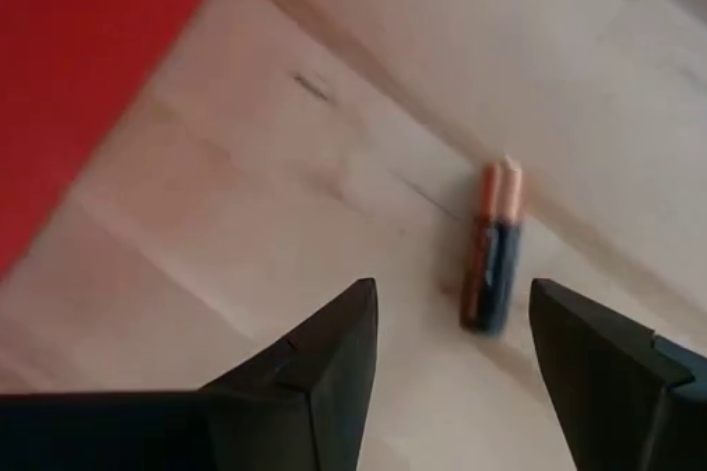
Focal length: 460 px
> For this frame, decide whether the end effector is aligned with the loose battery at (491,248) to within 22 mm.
Yes.
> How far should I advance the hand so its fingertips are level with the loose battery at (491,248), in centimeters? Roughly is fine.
2 cm.
